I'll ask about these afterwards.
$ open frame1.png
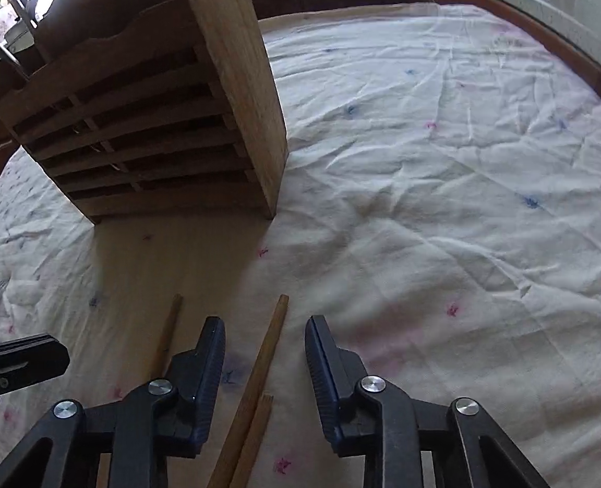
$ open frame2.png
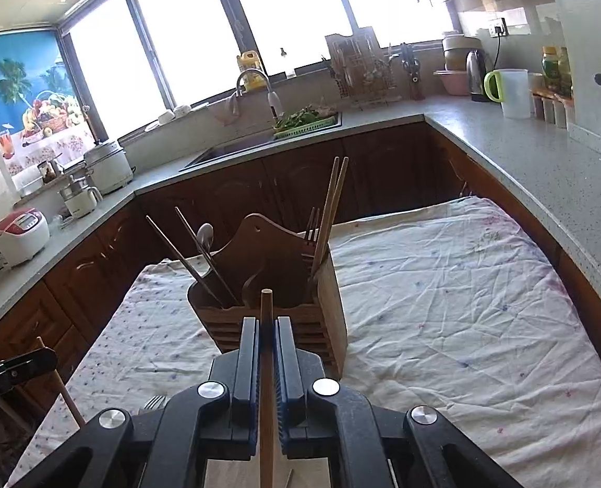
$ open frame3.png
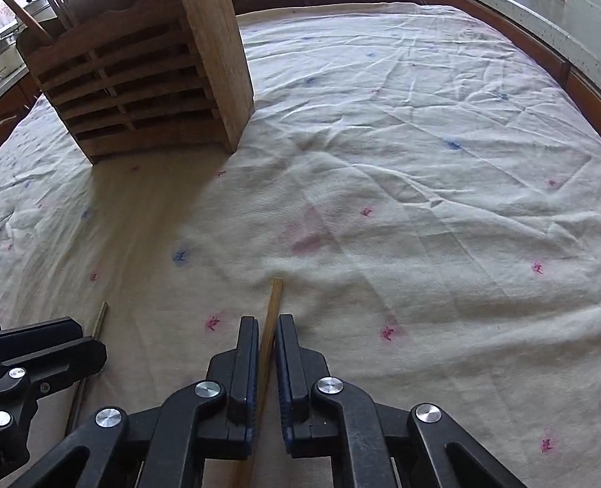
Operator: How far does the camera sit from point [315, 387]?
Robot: Roughly 8.0 centimetres.
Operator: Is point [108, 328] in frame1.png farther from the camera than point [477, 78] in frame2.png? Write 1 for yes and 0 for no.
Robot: 0
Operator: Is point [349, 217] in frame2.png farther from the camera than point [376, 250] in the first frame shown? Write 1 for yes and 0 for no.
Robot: 1
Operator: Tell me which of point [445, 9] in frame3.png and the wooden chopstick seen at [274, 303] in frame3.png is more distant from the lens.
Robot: Point [445, 9] in frame3.png.
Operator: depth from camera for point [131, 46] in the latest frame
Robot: Roughly 14.0 centimetres.
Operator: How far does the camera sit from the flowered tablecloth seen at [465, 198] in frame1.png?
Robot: Roughly 14.9 centimetres.
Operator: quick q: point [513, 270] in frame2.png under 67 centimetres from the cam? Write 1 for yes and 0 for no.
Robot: 1
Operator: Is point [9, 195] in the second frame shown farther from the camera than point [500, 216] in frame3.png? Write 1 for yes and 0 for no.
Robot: 1
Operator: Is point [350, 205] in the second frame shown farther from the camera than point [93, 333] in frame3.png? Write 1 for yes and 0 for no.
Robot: 1
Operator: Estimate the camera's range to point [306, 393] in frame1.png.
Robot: Roughly 11.2 centimetres.
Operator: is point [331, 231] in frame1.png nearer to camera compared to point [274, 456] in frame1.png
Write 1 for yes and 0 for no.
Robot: 0
